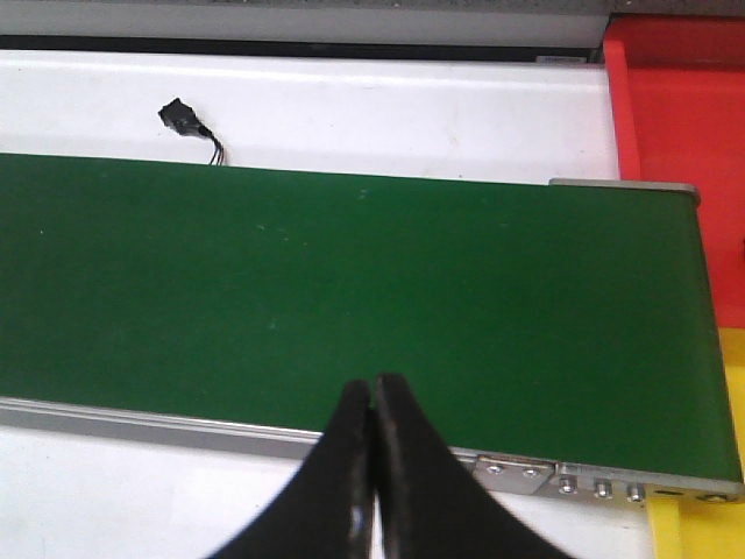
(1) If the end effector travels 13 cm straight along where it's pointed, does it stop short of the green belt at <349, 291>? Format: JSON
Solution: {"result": true}
